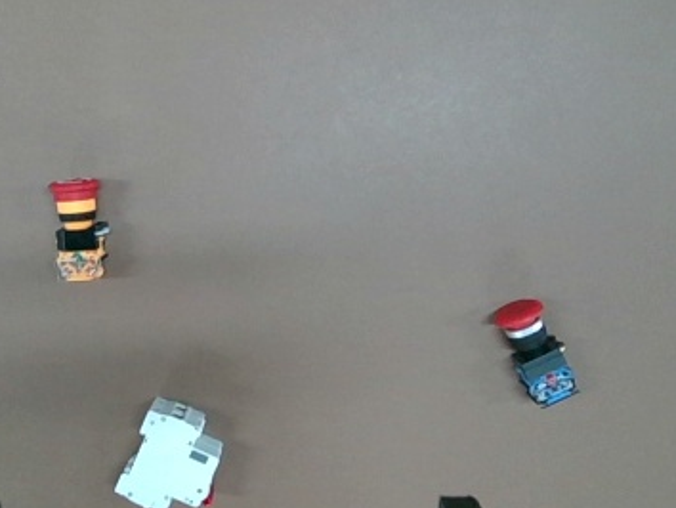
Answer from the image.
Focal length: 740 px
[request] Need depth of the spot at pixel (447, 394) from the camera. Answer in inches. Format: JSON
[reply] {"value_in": 23.9}
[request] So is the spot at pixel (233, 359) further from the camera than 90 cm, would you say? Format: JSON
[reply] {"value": false}
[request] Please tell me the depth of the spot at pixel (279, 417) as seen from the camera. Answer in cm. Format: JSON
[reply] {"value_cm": 60.2}
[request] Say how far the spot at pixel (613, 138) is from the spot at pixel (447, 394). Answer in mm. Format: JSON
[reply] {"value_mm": 238}
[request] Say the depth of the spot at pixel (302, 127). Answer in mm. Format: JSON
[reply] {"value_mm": 573}
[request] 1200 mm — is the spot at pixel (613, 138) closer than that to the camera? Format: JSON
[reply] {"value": true}
